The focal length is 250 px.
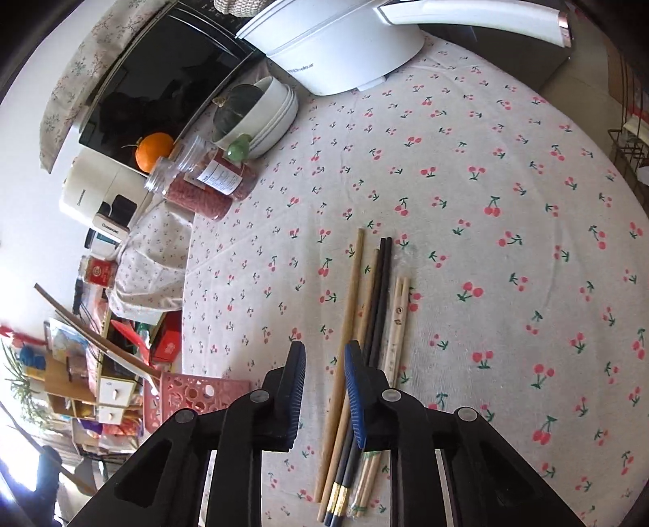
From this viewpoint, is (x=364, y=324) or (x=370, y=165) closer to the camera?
(x=364, y=324)

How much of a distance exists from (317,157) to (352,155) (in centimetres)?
5.4

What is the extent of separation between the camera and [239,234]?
0.33 metres

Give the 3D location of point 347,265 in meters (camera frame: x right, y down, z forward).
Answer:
(0.018, -0.017, 0.207)

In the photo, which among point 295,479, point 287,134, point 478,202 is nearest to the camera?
point 478,202

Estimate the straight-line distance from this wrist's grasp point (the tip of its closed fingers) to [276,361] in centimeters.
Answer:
11.3

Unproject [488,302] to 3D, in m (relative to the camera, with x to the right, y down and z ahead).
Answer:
(0.101, 0.011, 0.132)

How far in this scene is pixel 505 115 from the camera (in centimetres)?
14.2

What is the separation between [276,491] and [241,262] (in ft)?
0.89

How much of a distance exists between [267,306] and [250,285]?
0.05m

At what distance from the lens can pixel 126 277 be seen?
1.881 feet

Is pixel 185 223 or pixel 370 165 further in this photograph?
pixel 185 223

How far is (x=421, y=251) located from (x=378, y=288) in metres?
0.04

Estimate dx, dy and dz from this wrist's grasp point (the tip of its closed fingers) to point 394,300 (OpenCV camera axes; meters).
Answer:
(0.046, -0.026, 0.040)

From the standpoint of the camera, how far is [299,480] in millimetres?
170

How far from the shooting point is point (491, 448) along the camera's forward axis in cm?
5.1

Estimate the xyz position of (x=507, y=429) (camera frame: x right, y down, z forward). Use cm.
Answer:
(10.7, 8.5, 9.9)

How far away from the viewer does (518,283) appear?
0.12m

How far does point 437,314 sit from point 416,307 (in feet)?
0.05

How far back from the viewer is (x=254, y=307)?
0.877 ft

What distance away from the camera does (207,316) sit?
330mm

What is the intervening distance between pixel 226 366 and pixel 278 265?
5.46 inches

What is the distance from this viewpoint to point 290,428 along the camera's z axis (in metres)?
0.07

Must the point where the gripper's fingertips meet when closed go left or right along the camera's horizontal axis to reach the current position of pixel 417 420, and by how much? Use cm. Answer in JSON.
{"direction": "right", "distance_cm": 2.7}

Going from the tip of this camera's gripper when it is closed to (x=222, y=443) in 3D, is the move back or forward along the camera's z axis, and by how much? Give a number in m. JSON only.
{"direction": "back", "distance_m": 0.073}

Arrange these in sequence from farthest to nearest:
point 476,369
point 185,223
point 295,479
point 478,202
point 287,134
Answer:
point 185,223 → point 287,134 → point 295,479 → point 478,202 → point 476,369

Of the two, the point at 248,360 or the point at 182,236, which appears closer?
the point at 248,360
